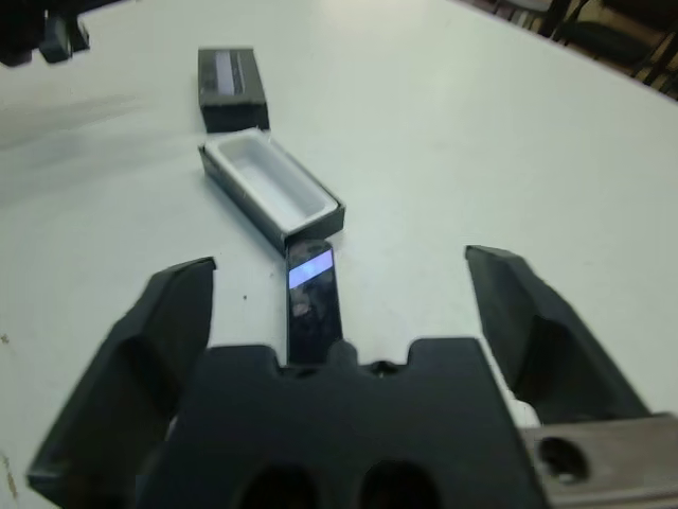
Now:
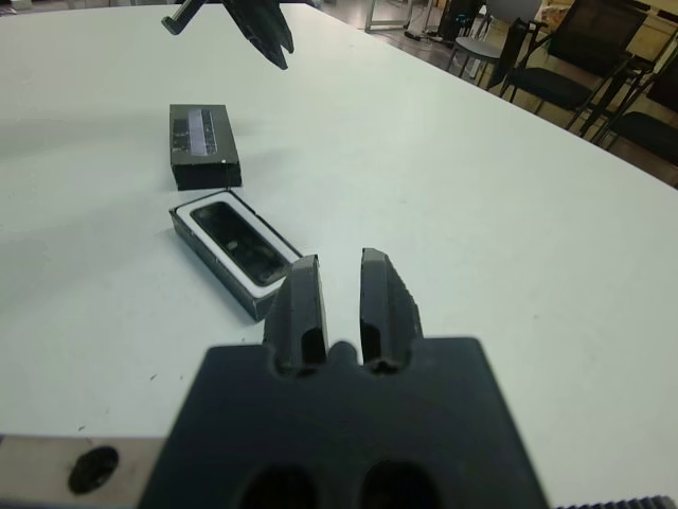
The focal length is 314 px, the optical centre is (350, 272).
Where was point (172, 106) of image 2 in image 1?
[200, 50]
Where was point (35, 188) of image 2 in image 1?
[69, 128]
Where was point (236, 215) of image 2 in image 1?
[265, 153]
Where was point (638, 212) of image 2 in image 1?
out of view
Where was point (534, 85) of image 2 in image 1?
[588, 38]
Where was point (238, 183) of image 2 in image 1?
[266, 124]
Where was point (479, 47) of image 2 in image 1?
[524, 1]
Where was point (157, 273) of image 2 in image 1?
[186, 209]
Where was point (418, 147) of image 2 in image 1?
[458, 92]
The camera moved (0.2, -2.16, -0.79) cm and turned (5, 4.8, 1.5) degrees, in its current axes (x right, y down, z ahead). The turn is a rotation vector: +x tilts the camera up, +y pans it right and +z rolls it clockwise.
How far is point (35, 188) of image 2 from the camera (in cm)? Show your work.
Match in image 1: (69, 128)
Lens distortion: too large to triangulate
Depth by eye ≈ 24.6 cm
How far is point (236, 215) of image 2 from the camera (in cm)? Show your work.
Match in image 1: (265, 153)
Lens distortion: small
With the camera's turn undone = (265, 153) rotated by (-5, -4.8, -1.5) degrees = (236, 183)
Disparity in y = 183 - 215 = -32 px
Pixels from centre = 183 - 272 = -89 px
Depth = (focal length × move down - pixels from centre × move ahead) / disparity = (314 × (-2.16) - (-89) × (-0.79)) / (-32) = (-678.24 - 70.31) / (-32) = -748.55 / (-32) = 23.4 cm
